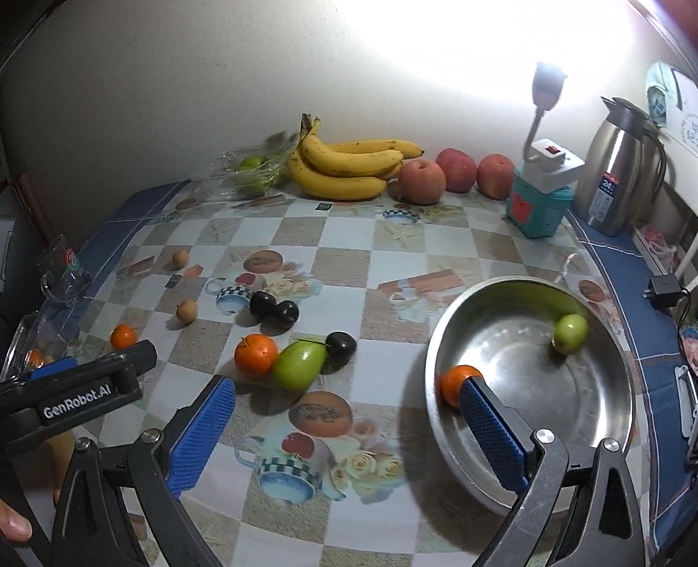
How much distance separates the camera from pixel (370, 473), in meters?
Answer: 0.171 meters
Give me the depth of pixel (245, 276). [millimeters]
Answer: 321 millimeters
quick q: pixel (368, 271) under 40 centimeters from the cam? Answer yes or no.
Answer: yes
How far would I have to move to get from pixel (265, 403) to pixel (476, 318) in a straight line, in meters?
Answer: 0.210 meters
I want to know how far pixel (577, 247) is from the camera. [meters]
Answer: 0.329 meters
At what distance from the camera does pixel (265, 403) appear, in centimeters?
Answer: 21.5 centimeters
